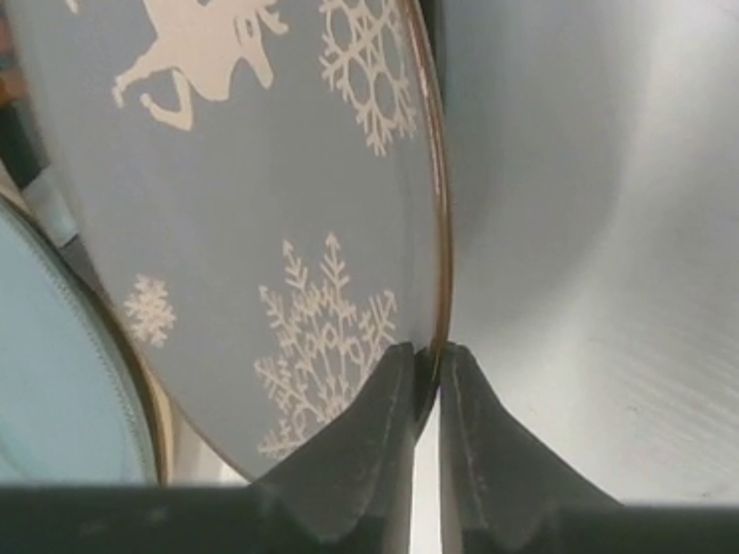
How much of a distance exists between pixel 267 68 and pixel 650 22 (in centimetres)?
9.0

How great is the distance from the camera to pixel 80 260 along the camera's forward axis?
0.30 m

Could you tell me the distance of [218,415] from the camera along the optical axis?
0.23 metres

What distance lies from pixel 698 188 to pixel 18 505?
16.8 centimetres

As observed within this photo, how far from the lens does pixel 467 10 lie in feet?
0.63

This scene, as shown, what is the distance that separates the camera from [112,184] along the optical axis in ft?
0.86

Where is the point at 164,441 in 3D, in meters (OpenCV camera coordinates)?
(-0.088, 0.071, 0.342)

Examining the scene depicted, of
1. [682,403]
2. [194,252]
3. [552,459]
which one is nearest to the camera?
[552,459]

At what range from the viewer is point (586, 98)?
0.597 ft

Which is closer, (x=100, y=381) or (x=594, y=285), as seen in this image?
(x=594, y=285)

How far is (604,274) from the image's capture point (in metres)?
0.20

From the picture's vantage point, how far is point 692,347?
191 mm

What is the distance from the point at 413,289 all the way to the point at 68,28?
0.498 ft

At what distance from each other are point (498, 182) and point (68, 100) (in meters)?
0.15

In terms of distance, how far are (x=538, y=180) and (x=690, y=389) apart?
67 mm

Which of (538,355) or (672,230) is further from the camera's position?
(538,355)

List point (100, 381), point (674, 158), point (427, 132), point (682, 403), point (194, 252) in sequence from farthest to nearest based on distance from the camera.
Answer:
point (100, 381)
point (194, 252)
point (682, 403)
point (674, 158)
point (427, 132)

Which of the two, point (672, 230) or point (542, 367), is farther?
point (542, 367)

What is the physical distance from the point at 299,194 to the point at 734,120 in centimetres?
10.3

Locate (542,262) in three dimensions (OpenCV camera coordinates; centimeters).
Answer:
(4.7, -0.4, 20.9)

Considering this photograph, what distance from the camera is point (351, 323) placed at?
0.19 m

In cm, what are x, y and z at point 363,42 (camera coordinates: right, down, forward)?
(-0.1, -4.8, 16.0)

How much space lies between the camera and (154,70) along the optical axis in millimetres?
227
